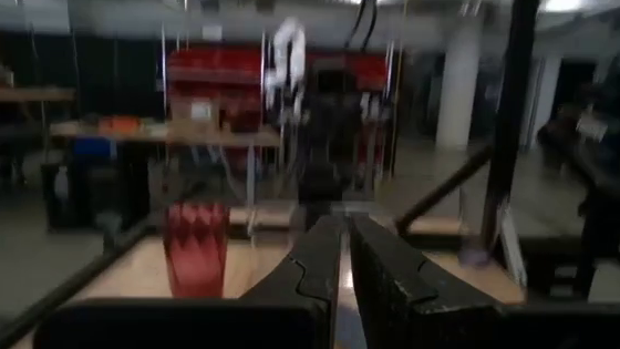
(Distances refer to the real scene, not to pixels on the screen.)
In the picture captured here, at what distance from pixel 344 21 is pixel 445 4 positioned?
4.488 ft

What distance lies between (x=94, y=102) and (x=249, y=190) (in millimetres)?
2708

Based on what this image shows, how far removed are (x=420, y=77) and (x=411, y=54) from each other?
0.326m

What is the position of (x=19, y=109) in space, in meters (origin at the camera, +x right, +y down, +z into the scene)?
(-2.939, -0.662, 3.648)

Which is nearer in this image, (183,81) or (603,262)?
(603,262)

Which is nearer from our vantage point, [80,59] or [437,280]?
[437,280]

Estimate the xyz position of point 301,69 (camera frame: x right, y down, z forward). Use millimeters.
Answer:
(-59, -769, 2614)

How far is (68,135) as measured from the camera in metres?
2.977

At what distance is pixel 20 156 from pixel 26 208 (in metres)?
0.569

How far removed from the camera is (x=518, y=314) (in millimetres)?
35

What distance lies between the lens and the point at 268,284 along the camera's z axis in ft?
0.212

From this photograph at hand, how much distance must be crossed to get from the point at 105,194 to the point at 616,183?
3.094m

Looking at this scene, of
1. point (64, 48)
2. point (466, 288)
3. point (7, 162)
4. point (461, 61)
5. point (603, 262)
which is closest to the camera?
point (466, 288)

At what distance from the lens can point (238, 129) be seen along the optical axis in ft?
9.944

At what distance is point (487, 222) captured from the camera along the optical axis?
0.676 m

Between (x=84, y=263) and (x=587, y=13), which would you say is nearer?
(x=84, y=263)

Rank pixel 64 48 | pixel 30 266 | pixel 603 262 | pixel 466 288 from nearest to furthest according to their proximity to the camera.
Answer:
pixel 466 288 → pixel 603 262 → pixel 30 266 → pixel 64 48

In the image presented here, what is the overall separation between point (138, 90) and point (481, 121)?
4.686 metres

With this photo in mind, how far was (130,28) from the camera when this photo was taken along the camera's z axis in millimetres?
4349

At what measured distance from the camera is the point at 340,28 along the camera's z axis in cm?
467.6

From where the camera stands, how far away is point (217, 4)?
4433 millimetres

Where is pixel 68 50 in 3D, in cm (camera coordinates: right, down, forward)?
(-290.2, -149.0, 430.9)

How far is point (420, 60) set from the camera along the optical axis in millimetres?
4855
